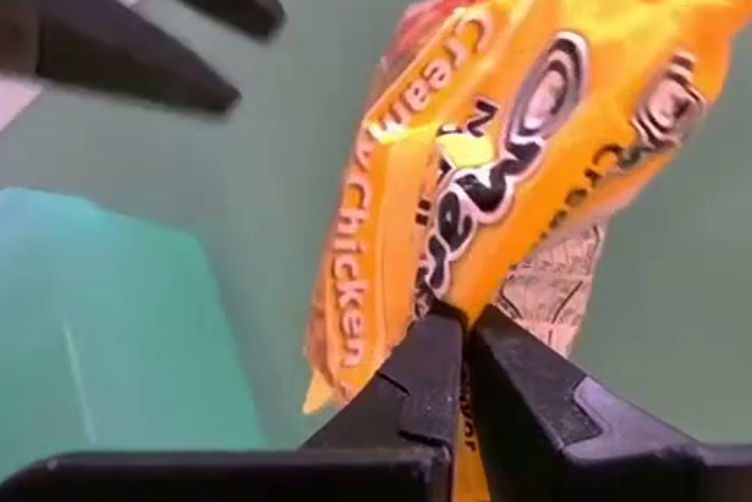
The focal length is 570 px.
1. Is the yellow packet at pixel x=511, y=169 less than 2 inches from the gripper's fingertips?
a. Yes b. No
a. Yes
